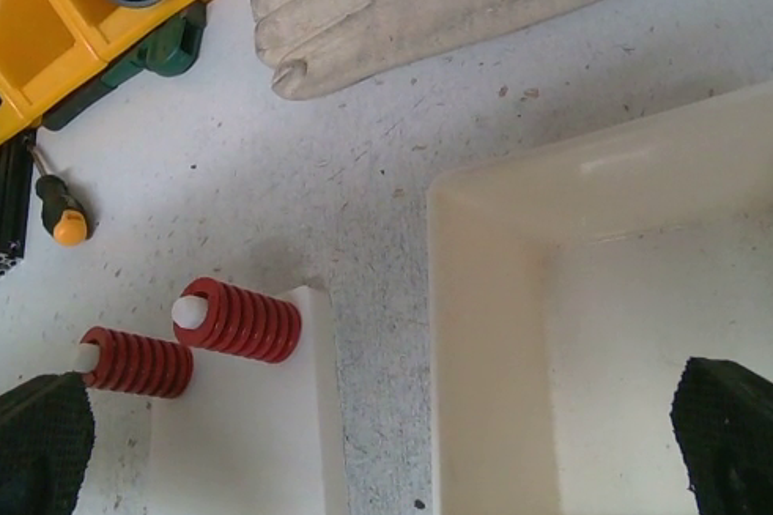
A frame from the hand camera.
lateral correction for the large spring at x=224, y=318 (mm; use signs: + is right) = -62
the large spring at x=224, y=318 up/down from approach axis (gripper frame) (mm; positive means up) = -91
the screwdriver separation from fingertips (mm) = 425
